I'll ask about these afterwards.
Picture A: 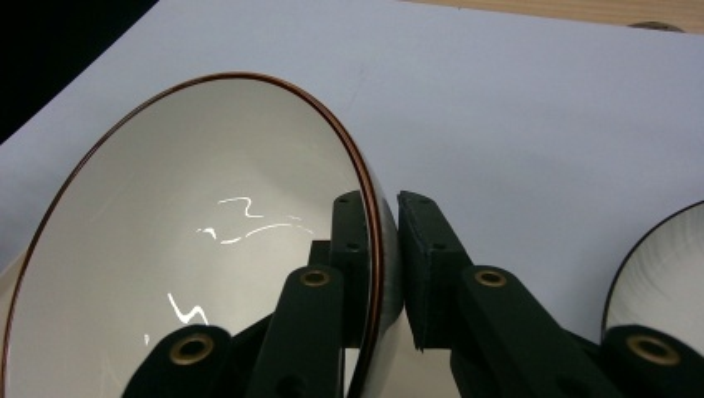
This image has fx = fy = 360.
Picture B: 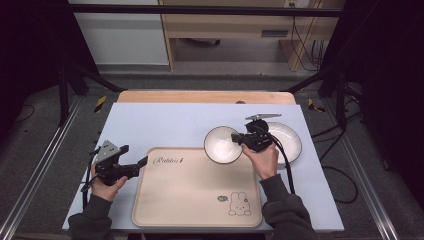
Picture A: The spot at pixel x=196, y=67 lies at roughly 38.1 centimetres from the camera.
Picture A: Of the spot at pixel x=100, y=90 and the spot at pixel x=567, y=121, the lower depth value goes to the spot at pixel x=567, y=121.
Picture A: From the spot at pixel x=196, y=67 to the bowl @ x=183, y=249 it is 30.6 centimetres.
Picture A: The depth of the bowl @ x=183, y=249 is 14.0 centimetres.
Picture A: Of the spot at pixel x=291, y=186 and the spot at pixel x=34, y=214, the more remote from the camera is the spot at pixel x=34, y=214.
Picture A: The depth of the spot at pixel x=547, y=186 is 21.7 centimetres.
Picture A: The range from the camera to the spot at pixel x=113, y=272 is 13.5 centimetres.
